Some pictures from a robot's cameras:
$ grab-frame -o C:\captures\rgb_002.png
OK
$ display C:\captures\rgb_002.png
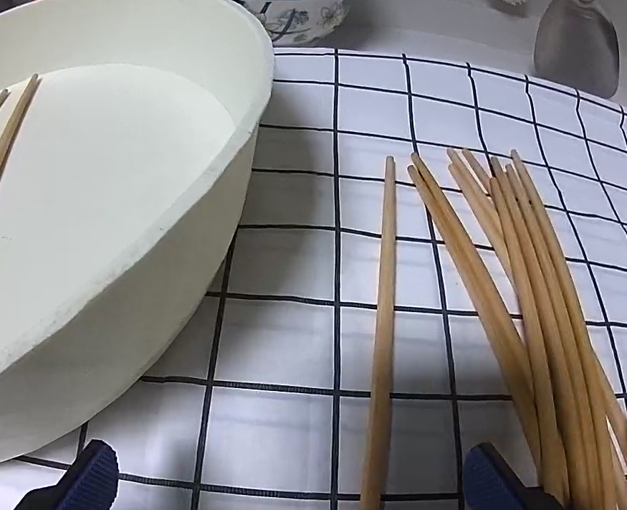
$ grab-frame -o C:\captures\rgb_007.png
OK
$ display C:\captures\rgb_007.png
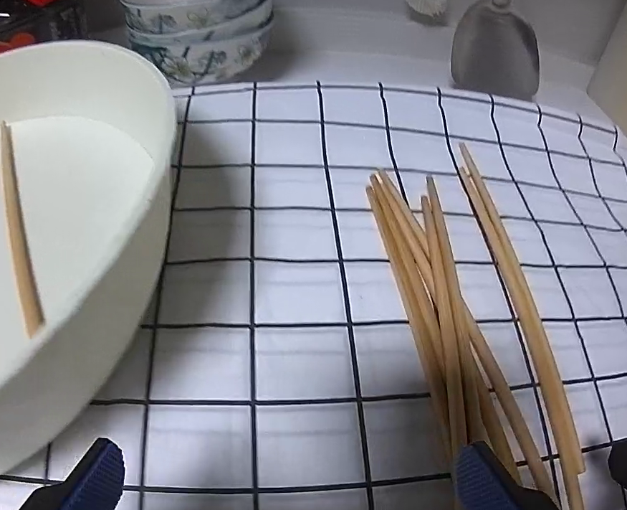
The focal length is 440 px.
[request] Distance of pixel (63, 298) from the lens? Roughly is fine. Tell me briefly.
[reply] From the viewpoint of this photo, pixel (63, 298) is 7in away.
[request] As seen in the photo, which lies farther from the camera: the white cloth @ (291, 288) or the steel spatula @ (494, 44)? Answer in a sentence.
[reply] Between the steel spatula @ (494, 44) and the white cloth @ (291, 288), the one that lies farther from the camera is the steel spatula.
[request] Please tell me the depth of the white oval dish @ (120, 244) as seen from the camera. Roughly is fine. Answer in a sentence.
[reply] From the viewpoint of this photo, the white oval dish @ (120, 244) is 5in away.
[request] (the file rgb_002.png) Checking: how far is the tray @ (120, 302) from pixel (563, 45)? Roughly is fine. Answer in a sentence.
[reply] A string stretched from the tray @ (120, 302) to pixel (563, 45) would measure 15in.
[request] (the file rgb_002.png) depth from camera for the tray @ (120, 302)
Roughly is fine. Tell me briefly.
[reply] The z-distance from the camera to the tray @ (120, 302) is 4in.
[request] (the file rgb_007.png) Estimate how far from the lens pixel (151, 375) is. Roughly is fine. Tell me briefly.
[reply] The camera is separated from pixel (151, 375) by 7in.
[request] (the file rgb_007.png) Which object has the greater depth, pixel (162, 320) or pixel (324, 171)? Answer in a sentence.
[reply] As for pixel (162, 320) and pixel (324, 171), the farther away is pixel (324, 171).
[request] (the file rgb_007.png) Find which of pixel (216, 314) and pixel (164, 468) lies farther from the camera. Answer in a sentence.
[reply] Depth comparison of pixel (216, 314) and pixel (164, 468): the farther is pixel (216, 314).
